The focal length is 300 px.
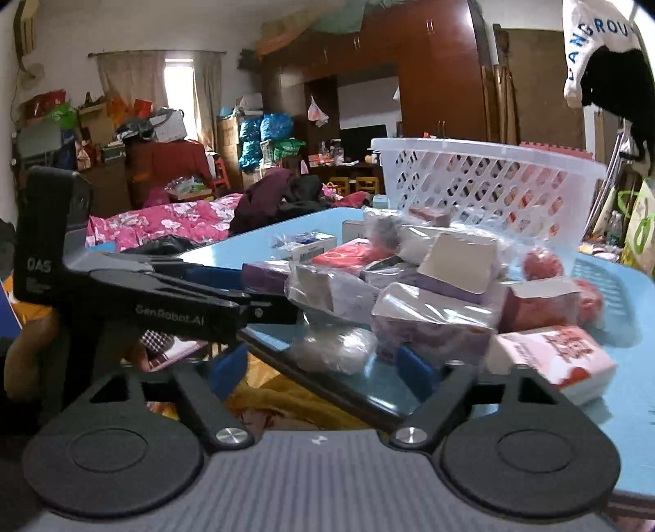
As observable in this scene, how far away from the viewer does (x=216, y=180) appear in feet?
11.271

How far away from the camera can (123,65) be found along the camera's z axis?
2.349 meters

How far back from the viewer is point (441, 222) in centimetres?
26.1

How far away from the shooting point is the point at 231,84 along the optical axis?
346.0 cm

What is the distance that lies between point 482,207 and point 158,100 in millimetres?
3891

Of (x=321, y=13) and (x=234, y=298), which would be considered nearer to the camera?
(x=234, y=298)

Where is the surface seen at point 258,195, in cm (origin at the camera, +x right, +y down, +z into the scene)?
(-31.0, -37.4, 138.6)

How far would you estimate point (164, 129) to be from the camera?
8.698 ft

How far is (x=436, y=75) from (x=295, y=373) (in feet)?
8.928

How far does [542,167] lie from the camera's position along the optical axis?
0.708 ft

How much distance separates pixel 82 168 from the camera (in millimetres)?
2111

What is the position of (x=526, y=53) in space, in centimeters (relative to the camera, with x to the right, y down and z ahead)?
(185.3, -202.5, 176.6)

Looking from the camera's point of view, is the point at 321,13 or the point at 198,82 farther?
the point at 198,82

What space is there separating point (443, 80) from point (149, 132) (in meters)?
2.854

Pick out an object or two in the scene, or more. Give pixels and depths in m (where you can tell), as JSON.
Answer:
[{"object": "crumpled clear bag", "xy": [332, 348]}, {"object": "basket", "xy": [484, 192], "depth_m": 0.278}, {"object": "pink bedspread", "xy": [164, 225], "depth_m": 1.450}, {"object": "red-and-white box", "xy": [556, 360], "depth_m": 0.118}]

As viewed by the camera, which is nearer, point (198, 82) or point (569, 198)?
point (569, 198)

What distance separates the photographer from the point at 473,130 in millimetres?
2045

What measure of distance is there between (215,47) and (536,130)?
3988 millimetres
